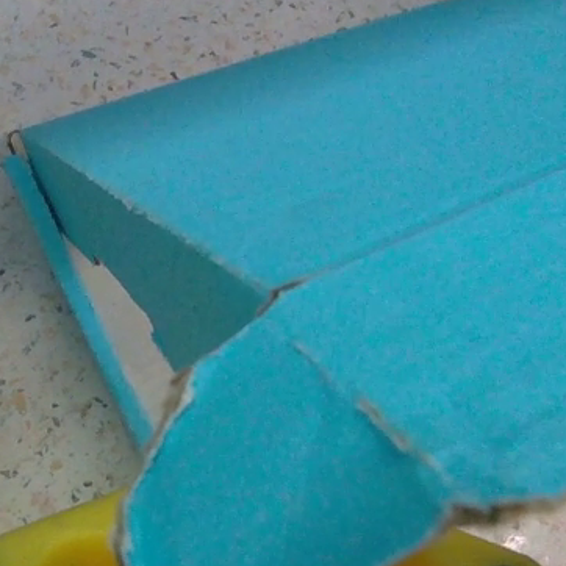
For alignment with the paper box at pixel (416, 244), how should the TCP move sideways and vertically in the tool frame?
1.9 cm right and 4.7 cm up
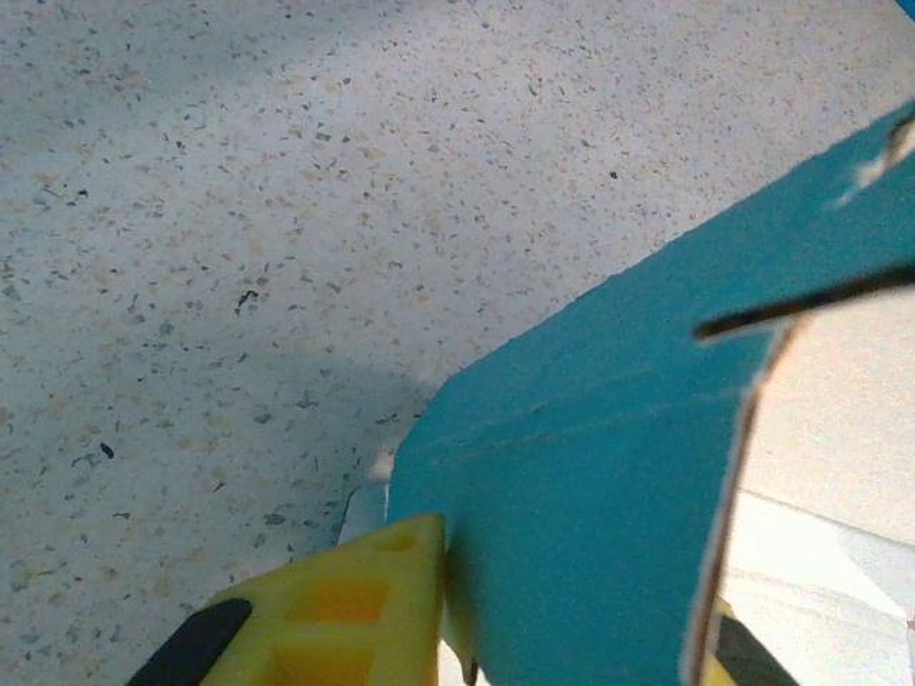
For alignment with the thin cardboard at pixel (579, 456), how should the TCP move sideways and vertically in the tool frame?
1.3 cm right and 3.2 cm up
